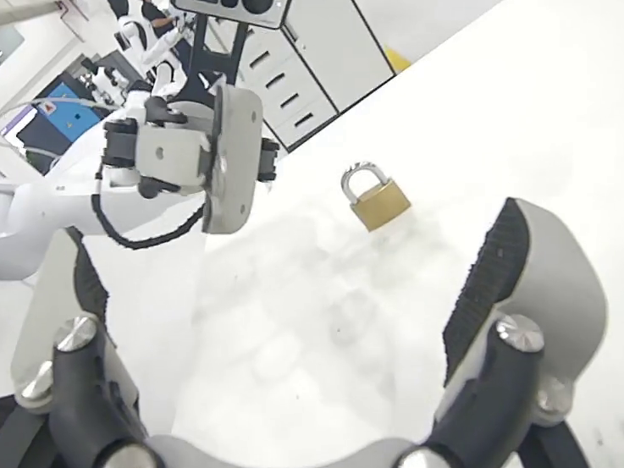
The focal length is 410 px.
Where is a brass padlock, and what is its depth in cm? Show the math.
Position in the image: (383, 203)
Endpoints: (352, 208), (390, 180)
Apparent size = √((390 − 352)² + (208 − 180)²) = 47 px
Actual size ≈ 4.0 cm
Depth = focal length × actual size / apparent size = 410 × 4.0 / 47 = 34.9 cm
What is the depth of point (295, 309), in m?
0.353
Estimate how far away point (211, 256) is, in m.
0.540
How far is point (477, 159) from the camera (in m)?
0.338
